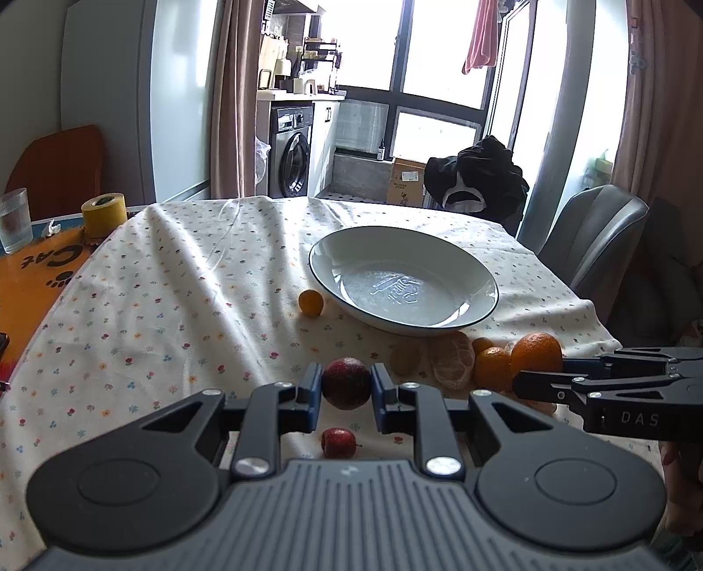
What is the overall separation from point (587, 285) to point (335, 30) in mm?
2873

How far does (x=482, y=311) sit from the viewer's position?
30.9cm

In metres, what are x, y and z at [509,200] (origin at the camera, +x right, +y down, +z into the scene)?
(0.660, -0.377, 1.179)

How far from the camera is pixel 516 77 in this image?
1712mm

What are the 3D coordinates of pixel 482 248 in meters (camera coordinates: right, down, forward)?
(0.227, -0.075, 0.512)

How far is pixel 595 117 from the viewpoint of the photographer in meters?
0.93

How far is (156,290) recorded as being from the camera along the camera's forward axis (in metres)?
0.32

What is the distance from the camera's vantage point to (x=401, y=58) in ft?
7.41

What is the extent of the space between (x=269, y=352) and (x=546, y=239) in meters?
1.38

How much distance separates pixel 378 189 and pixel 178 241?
2.64m

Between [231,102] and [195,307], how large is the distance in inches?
43.09

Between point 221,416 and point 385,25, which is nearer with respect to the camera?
point 221,416

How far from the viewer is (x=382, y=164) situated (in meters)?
2.71

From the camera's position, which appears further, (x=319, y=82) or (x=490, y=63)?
(x=319, y=82)

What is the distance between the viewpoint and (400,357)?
26.7 cm

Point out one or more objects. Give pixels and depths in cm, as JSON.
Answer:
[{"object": "dark red fruit", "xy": [346, 382], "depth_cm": 13.3}]

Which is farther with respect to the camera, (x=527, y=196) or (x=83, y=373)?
(x=527, y=196)

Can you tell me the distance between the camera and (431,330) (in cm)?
26.7
